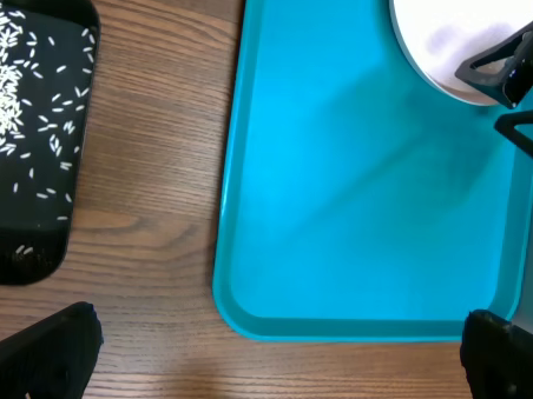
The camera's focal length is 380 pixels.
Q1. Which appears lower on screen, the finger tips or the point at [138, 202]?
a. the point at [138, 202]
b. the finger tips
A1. b.

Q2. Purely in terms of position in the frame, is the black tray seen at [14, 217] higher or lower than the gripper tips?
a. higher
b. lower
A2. a.

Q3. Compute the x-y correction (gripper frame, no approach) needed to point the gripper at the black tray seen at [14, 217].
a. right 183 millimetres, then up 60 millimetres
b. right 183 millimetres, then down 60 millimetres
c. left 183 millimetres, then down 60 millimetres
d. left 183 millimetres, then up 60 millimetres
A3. c.

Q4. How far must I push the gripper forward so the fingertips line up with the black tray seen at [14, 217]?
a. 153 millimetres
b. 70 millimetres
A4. a.

